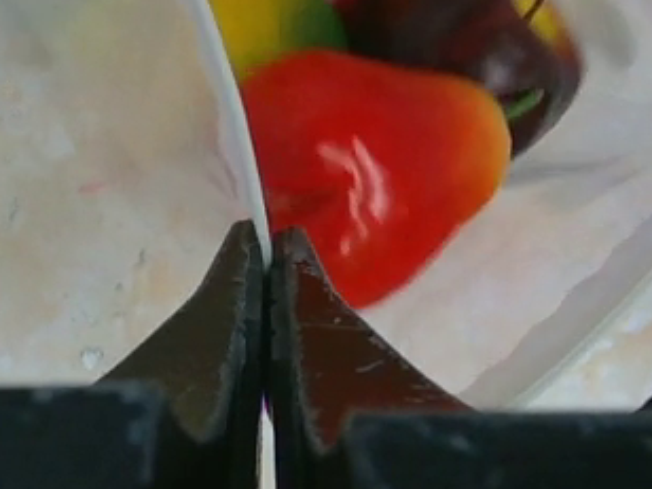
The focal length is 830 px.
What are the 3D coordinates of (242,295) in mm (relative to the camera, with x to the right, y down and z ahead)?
(-11, 7, 111)

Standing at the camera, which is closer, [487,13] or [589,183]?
[487,13]

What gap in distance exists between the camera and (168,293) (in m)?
0.336

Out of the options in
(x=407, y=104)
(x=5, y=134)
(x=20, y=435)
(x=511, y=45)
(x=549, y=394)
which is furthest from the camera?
(x=549, y=394)

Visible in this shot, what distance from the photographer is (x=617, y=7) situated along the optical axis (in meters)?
0.434

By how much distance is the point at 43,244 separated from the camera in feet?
1.046

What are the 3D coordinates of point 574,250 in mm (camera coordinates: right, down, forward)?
(119, 2, 409)

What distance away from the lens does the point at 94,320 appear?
0.324m

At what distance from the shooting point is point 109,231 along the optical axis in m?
0.329

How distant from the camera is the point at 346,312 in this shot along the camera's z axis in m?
0.106

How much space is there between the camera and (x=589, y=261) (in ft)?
1.349

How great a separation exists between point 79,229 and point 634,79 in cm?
29.0

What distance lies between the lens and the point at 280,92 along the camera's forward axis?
0.189 metres

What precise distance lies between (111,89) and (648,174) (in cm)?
27.2

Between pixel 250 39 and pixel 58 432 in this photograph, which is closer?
pixel 58 432

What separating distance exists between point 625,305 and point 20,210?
0.936 feet

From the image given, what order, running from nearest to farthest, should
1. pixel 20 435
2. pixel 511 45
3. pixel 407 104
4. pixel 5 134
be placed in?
pixel 20 435 < pixel 407 104 < pixel 511 45 < pixel 5 134

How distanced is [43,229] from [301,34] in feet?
0.462

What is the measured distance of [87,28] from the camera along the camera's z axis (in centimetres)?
32.1

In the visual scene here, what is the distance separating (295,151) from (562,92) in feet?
0.333

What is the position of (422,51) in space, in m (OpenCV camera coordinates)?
(0.027, -0.055, 0.234)

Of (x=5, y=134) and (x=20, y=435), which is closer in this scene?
(x=20, y=435)

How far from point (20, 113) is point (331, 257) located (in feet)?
0.629
